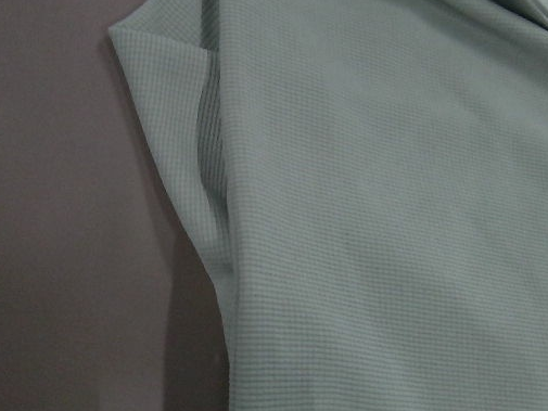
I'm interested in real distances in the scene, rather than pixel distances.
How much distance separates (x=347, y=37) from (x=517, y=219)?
0.121 m

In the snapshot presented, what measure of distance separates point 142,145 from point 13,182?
0.048m

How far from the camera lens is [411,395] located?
8.46 inches

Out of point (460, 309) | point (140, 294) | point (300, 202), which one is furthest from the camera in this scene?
point (460, 309)

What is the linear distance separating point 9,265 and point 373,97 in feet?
0.552

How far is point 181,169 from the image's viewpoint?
0.191 m

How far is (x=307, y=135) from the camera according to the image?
0.218 meters

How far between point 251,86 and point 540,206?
16.0 cm

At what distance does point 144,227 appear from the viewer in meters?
0.189

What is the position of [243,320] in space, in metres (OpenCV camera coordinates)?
(-0.011, 0.040, 0.177)

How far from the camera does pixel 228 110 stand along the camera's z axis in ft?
0.664

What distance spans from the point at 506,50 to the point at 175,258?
0.203 metres

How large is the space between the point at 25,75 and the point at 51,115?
18 mm

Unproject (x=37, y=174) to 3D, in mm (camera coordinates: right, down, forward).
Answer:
(-86, -11, 179)

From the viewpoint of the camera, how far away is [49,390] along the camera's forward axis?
0.168 m

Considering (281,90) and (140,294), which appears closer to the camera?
(140,294)

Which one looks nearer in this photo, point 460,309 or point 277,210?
point 277,210

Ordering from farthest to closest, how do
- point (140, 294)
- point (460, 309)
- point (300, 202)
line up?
point (460, 309) → point (300, 202) → point (140, 294)

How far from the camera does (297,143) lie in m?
0.215

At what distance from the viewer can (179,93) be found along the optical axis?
20.0 cm

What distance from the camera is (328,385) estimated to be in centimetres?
18.7

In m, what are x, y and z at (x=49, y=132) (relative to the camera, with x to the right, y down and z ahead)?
(-0.083, -0.027, 0.183)

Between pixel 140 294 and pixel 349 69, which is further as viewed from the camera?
pixel 349 69
